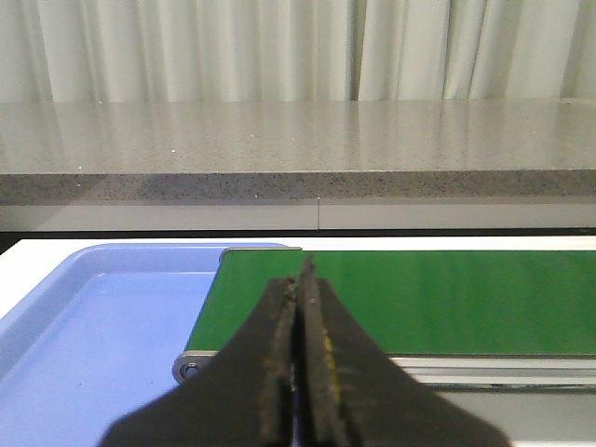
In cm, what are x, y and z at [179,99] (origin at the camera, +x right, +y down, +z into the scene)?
(-30.6, -26.6, 117.3)

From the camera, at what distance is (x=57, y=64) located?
1.131 m

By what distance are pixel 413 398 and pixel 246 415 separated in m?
0.024

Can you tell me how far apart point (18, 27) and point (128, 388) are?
1.080 m

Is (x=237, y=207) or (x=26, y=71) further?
(x=26, y=71)

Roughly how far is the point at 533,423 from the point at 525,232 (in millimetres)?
369

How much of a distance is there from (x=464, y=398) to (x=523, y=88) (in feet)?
3.520

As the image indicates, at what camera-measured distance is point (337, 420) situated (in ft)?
0.214

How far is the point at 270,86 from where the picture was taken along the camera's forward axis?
1185 millimetres

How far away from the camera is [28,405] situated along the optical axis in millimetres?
352

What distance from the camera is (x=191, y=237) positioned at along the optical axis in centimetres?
64.9

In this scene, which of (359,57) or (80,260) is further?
(359,57)

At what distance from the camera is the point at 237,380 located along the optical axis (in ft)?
0.228

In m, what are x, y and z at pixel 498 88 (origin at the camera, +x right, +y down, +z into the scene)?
(0.517, -0.297, 1.191)

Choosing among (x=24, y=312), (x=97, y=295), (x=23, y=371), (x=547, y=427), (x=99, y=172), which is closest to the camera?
(x=547, y=427)

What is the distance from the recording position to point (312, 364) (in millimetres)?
84

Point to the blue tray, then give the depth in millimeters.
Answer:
(102, 317), 458 millimeters

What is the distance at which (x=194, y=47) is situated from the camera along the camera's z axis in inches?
45.01
